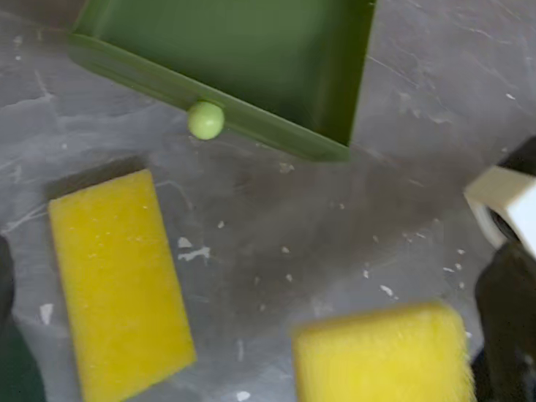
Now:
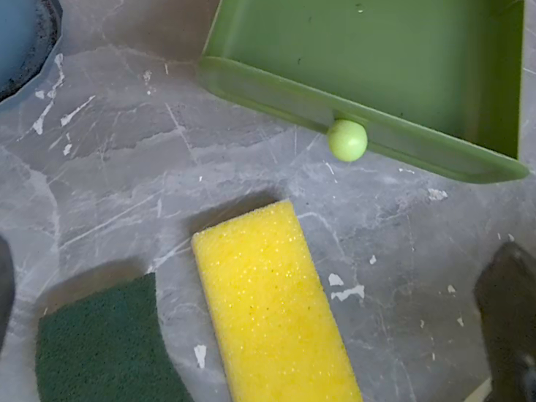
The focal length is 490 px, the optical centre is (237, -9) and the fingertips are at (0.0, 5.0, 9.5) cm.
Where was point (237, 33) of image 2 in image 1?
[111, 11]
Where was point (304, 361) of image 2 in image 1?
[144, 316]
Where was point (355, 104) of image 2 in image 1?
[215, 90]
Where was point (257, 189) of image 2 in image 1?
[120, 158]
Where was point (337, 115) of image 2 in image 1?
[198, 98]
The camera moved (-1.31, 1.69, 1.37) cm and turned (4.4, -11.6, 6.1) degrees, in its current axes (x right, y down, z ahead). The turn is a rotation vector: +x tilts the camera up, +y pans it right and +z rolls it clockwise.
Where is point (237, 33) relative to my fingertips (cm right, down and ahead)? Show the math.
Match in image 1: (111, 11)
Lens distortion: small, but non-square pixels can throw off triangulation
Depth by eye ~ 34.1 cm
Right of the camera ~ 0.0 cm
Down from the camera ~ 2.7 cm
Offset = (right, down, depth) - fingertips = (0.0, 2.7, 34.1) - (0.0, 5.0, 9.5) = (0.0, -2.3, 24.6) cm
Would closing now pinch that exact spot? no
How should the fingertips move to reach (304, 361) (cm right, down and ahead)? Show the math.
Match in image 1: (144, 316)
Lens distortion: small, but non-square pixels can throw off triangulation
Depth by eye ~ 28.2 cm
Right of the camera ~ 3.9 cm
Down from the camera ~ 20.0 cm
Offset = (right, down, depth) - fingertips = (3.9, 20.0, 28.2) - (0.0, 5.0, 9.5) = (3.9, 15.0, 18.7) cm
Would closing now pinch that exact spot? no
